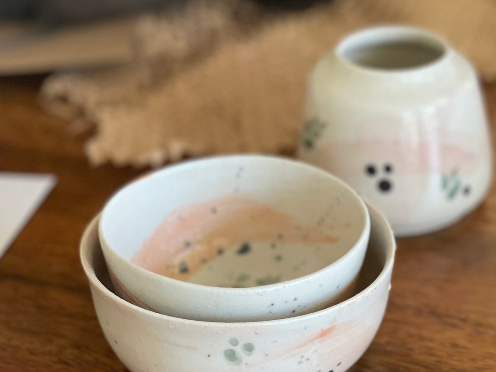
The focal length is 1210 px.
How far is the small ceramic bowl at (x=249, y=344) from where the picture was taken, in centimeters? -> Looks like 45.1 centimeters.
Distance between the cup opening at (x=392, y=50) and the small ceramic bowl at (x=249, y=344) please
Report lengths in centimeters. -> Roughly 23.0 centimeters in a straight line.
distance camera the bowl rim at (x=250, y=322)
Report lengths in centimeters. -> Estimated at 44.8 centimeters.
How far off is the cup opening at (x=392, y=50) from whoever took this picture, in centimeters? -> The depth is 62.5 centimeters.
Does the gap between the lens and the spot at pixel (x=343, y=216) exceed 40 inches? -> No
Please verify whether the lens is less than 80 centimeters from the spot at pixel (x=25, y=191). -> Yes
